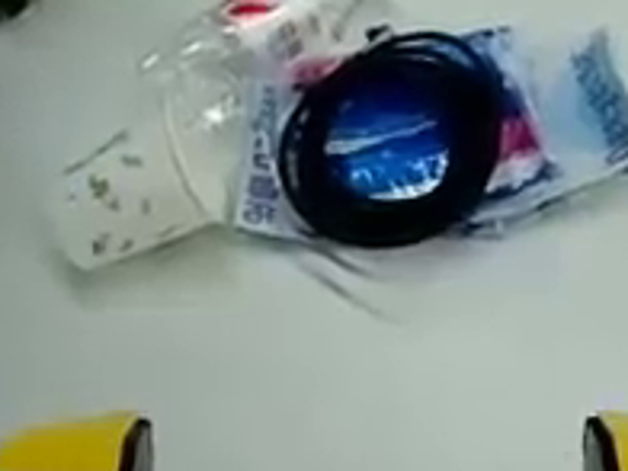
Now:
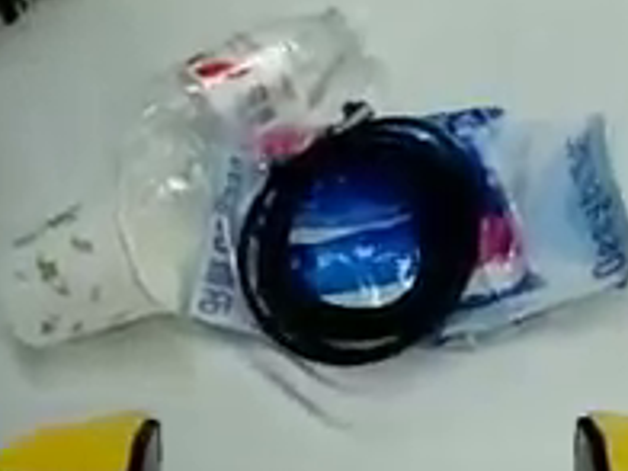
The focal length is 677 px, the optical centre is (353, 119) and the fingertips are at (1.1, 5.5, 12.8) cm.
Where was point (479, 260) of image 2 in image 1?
[501, 157]
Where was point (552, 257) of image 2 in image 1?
[567, 149]
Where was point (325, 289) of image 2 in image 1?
[362, 190]
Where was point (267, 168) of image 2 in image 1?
[299, 91]
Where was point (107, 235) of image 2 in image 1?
[156, 151]
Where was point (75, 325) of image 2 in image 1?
[124, 243]
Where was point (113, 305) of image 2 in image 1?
[163, 219]
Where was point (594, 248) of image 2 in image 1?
[605, 139]
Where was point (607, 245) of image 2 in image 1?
[616, 134]
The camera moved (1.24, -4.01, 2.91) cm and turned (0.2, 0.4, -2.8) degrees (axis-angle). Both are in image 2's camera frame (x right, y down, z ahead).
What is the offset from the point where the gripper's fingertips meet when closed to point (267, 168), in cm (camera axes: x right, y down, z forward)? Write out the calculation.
Same point in image 1: (299, 91)
Lens distortion: small
Without the rotation = (299, 91) rotated by (-0.2, -0.4, 2.8) degrees = (296, 91)
Parallax in y = 91 − 168 = -77 px
Pixels from centre = 91 − 119 = -28 px
Depth = (focal length × move down − pixels from centre × move ahead) ÷ parallax = (677 × (-4.01) − (-28) × 2.91) ÷ (-77) = (-2714.77 − (-81.48)) ÷ (-77) = -2633.29 ÷ (-77) = 34.2 cm
Right of the camera = (x − centre x) × depth ÷ focal length = (267 − 353) × 34.2 ÷ 677 = -4.3 cm
Down from the camera = (y − centre y) × depth ÷ focal length = (168 − 119) × 34.2 ÷ 677 = 2.5 cm
From the fingertips = (right, down, depth) − fingertips = (-4.3, 2.5, 34.2) − (1.1, 5.5, 12.8) = (-5.4, -3.0, 21.4) cm
If I closed now, would that point be between the fingertips? no
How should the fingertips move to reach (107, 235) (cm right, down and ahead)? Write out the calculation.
Same point in image 1: (156, 151)
Lens distortion: too large to triangulate
Depth ≈ 27.9 cm
Right of the camera ≈ -10.8 cm
Down from the camera ≈ 5.1 cm
From the fingertips = (right, down, depth) − fingertips = (-10.8, 5.1, 27.9) − (1.1, 5.5, 12.8) = (-11.9, -0.4, 15.1) cm
If I closed now, would that point be between the fingertips? no
